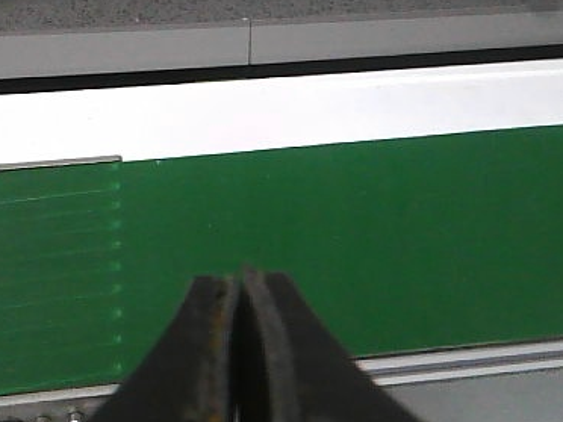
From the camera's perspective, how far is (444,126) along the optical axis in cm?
57.0

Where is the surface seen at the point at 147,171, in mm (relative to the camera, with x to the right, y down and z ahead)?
(-76, -22, 417)

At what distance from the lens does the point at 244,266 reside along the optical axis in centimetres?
36.9

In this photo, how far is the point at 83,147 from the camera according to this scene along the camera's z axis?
1.767 feet

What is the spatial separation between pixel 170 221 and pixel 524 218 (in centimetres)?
18.5

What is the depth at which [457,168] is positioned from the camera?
429 mm

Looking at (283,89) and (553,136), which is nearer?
(553,136)

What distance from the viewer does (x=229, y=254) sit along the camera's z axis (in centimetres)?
37.4

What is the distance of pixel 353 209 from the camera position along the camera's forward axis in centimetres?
40.1

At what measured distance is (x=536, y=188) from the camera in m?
0.419

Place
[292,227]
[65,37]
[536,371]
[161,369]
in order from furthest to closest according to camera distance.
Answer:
[65,37]
[292,227]
[536,371]
[161,369]

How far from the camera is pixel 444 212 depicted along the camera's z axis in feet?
1.320

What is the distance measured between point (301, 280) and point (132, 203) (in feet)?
0.340

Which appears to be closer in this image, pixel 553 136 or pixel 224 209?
pixel 224 209

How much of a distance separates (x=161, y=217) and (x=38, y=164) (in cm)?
8.5

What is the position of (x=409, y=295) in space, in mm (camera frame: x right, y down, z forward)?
(60, 39, 359)

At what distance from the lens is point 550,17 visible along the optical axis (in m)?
0.628

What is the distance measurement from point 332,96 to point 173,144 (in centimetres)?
13.8

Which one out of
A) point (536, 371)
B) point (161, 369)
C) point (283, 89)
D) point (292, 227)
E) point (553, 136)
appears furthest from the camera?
point (283, 89)

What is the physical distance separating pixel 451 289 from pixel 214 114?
274mm

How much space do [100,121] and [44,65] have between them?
7.3 centimetres

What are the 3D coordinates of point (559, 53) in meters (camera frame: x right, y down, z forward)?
(0.239, -0.137, 0.653)
